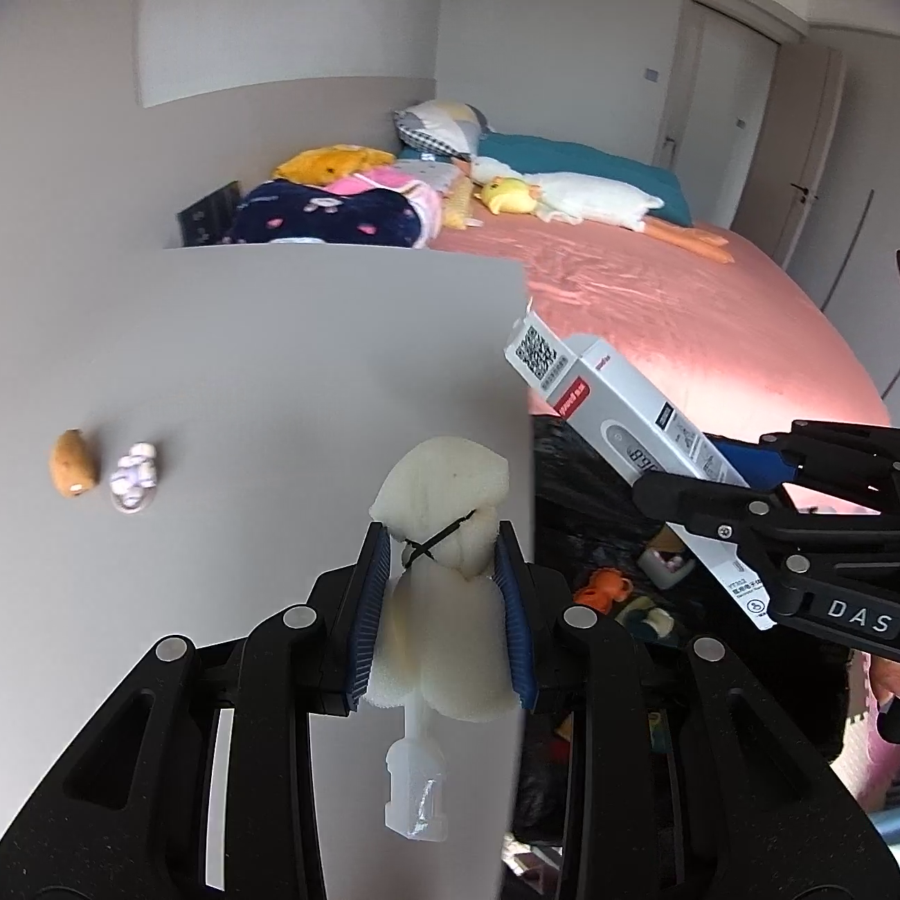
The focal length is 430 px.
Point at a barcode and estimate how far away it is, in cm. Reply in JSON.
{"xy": [536, 354], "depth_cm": 14.7}
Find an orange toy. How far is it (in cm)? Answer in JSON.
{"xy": [610, 588], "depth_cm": 47.5}
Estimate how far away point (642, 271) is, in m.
1.15
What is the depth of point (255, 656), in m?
0.06
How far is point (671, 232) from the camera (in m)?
1.38
